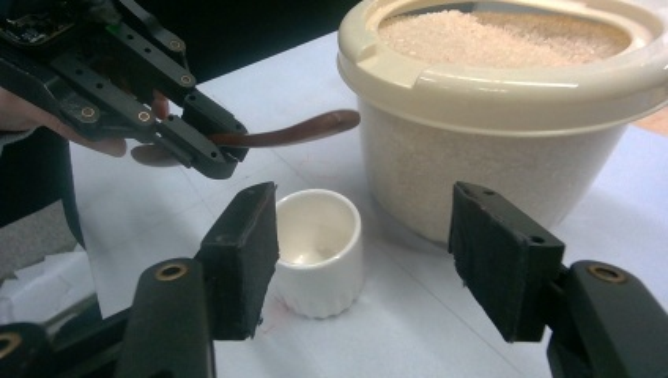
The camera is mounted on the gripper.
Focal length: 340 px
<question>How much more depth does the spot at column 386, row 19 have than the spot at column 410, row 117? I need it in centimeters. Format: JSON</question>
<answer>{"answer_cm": 7.3}</answer>
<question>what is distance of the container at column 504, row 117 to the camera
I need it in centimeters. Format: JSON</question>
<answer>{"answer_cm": 15.6}</answer>
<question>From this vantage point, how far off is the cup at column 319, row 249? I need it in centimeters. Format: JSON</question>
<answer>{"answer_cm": 27.0}</answer>
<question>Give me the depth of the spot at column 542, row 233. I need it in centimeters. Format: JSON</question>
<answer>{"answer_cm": 7.2}</answer>
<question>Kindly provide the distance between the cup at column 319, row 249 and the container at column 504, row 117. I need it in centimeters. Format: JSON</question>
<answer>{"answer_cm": 16.6}</answer>
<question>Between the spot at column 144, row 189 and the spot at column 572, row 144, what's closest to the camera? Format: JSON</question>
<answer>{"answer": "spot at column 572, row 144"}</answer>
